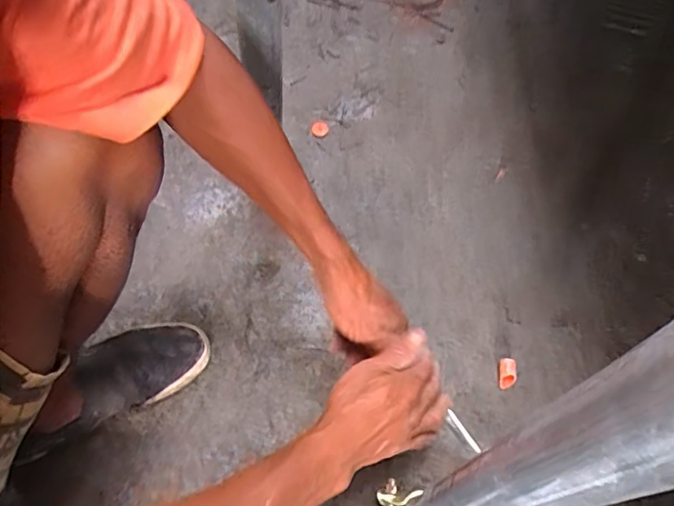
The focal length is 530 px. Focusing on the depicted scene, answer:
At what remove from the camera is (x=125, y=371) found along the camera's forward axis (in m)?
0.611

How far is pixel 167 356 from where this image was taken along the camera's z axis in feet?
2.093

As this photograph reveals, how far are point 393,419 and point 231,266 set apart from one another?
37.2cm

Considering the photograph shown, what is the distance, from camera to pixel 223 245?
0.764m

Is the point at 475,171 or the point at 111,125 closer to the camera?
the point at 111,125

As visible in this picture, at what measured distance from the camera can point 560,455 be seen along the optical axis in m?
0.220

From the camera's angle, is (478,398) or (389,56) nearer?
(478,398)

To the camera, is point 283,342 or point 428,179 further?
point 428,179

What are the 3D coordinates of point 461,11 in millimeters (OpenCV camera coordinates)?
(254, -493, 1069)

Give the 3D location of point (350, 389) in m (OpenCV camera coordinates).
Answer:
(0.012, 0.119, 0.461)

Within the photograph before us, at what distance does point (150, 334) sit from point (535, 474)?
520mm

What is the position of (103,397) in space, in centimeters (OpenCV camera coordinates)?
(-26.3, 16.2, 59.1)

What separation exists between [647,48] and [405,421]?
1034 mm

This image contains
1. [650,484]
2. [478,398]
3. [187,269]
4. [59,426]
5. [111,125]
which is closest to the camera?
[650,484]

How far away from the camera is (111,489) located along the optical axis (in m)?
0.592

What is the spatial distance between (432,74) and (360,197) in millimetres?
313

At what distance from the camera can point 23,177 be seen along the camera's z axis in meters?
0.332

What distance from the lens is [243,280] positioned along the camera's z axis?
2.420 ft

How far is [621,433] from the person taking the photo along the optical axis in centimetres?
18.1

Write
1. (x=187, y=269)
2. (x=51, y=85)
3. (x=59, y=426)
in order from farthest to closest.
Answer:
(x=187, y=269), (x=59, y=426), (x=51, y=85)

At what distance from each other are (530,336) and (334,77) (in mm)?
563

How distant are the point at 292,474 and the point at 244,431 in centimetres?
24.8

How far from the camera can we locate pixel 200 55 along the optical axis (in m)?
0.395
